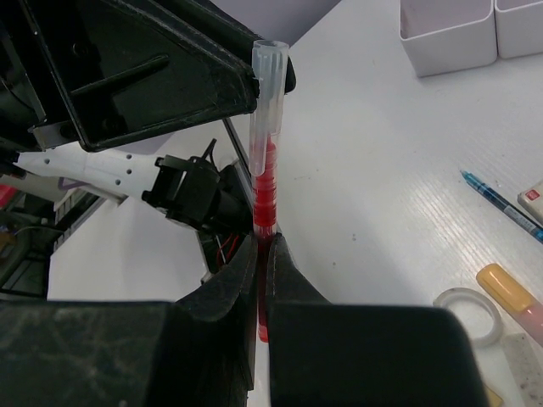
Please tell me the depth of point <310, 176> as seen from the camera. I need it in inches. Answer in a sentence.
=> In this image, the depth of point <310, 176> is roughly 18.8 inches.
Which is nearest the camera out of point <357, 203> and point <313, 30>? Answer in a sentence.
=> Between point <357, 203> and point <313, 30>, the one that comes first in depth is point <357, 203>.
Range to point <454, 21>? I need it in inches. Answer in a sentence.
=> The range from the camera to point <454, 21> is 15.4 inches.
